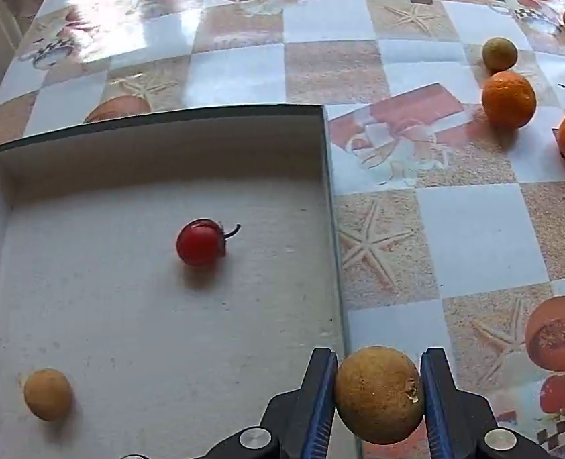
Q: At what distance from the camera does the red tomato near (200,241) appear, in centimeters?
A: Depth: 18.8 centimeters.
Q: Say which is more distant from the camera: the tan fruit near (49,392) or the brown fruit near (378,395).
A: The tan fruit is further away.
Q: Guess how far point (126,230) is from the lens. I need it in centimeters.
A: About 21.4 centimeters.
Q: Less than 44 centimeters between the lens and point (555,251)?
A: yes
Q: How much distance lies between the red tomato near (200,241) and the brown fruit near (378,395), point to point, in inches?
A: Best guess: 4.6 inches.
